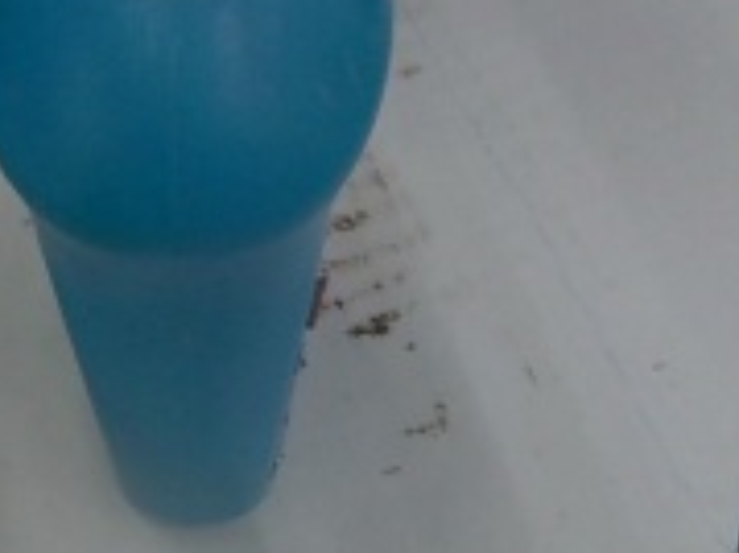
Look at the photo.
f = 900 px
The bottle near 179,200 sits 9.8 cm from the camera.
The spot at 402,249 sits 28.1 cm from the camera.
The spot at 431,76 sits 31.3 cm from the camera.
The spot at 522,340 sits 27.4 cm from the camera.
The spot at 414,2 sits 32.6 cm from the camera.
